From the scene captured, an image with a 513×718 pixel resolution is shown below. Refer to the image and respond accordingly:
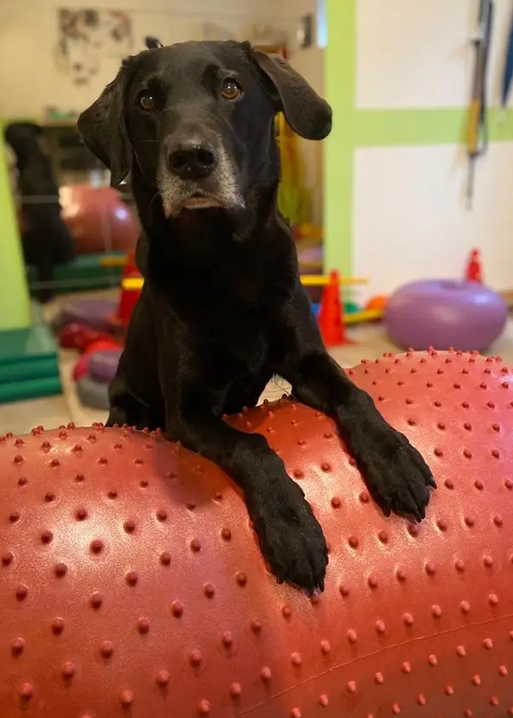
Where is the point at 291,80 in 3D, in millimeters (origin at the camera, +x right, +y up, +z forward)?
(58, 463, 1112)

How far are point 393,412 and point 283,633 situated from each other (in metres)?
0.39

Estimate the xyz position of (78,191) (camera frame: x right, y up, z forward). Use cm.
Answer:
(-100, 93, 374)

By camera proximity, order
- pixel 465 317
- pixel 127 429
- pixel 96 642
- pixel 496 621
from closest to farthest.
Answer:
pixel 96 642
pixel 496 621
pixel 127 429
pixel 465 317

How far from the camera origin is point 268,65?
1.12 meters

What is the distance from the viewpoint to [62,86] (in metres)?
3.31

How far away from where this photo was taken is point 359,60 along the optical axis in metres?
3.45

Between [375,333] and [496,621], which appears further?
[375,333]

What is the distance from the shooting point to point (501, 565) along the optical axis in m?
0.92

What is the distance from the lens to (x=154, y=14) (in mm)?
3343

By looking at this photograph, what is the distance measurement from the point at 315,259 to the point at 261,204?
2.68 m

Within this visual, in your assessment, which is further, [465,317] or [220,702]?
[465,317]

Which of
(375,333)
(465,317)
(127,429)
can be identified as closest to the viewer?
(127,429)

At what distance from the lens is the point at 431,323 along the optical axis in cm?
305

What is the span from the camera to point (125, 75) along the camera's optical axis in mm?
1117

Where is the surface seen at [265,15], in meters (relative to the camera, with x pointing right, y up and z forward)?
(0.04, 1.75, 3.40)

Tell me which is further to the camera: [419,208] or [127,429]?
[419,208]

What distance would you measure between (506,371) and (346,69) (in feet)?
8.90

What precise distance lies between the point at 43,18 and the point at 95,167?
0.78 meters

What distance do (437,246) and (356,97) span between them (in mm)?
995

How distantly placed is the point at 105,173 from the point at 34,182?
18.6 inches

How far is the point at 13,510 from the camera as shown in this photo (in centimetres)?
85

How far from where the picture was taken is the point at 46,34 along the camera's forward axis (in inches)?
128
